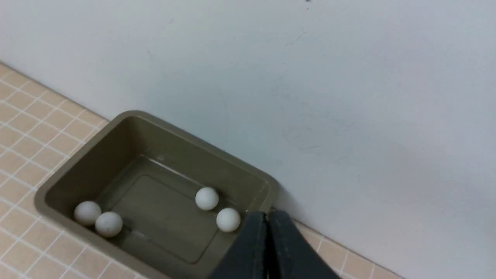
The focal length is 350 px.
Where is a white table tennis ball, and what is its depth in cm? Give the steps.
Pixel: (86, 211)
Edge pixels: (76, 206), (96, 219)
Size in the image = √((96 - 76)² + (219 - 206)²) = 24 px
Physical size ≈ 3.7 cm
Depth = focal length × physical size / size in the image = 350 × 3.7 / 24 = 54.0 cm
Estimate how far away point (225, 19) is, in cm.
37.8
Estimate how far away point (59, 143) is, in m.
0.660
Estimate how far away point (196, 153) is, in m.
0.591
